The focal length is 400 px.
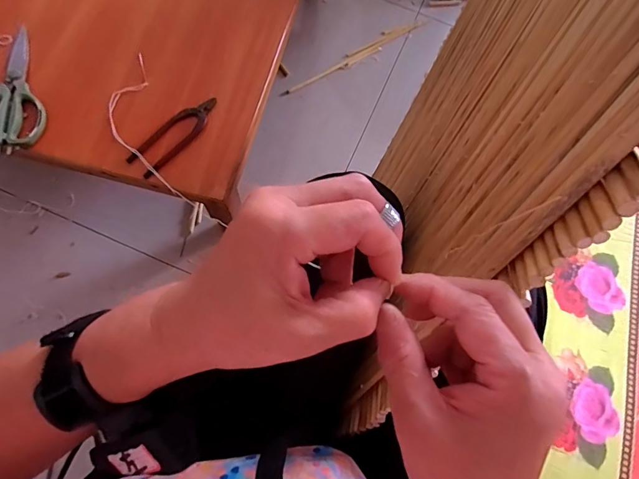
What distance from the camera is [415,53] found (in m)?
0.943

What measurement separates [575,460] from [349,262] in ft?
2.273

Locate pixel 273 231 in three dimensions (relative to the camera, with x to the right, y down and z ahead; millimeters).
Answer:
(-19, -3, 163)

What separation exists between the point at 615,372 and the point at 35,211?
44.45 inches

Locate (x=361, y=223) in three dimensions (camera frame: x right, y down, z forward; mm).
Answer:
(18, -7, 169)

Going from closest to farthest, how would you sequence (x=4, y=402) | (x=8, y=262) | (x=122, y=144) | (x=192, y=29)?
(x=4, y=402), (x=122, y=144), (x=192, y=29), (x=8, y=262)

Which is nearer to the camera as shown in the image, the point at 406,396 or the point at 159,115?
the point at 406,396

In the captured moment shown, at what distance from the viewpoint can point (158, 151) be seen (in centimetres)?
57.3

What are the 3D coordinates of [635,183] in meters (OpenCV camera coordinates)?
(0.138, -0.024, 0.176)

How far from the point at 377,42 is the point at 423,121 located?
0.511 m

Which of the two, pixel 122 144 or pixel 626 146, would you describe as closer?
pixel 626 146

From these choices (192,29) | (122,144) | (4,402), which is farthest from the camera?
(192,29)

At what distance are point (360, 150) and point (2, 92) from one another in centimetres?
61.8

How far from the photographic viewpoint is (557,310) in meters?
0.735

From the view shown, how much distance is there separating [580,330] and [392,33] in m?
0.757

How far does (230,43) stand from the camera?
0.650m

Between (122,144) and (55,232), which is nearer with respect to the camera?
(122,144)

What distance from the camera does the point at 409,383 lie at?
17.9 cm

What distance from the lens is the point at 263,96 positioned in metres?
0.626

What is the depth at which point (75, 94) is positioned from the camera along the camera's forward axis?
60.8 centimetres

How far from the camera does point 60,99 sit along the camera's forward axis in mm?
601

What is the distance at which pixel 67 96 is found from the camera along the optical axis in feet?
1.984

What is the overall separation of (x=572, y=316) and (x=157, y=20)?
88.4cm
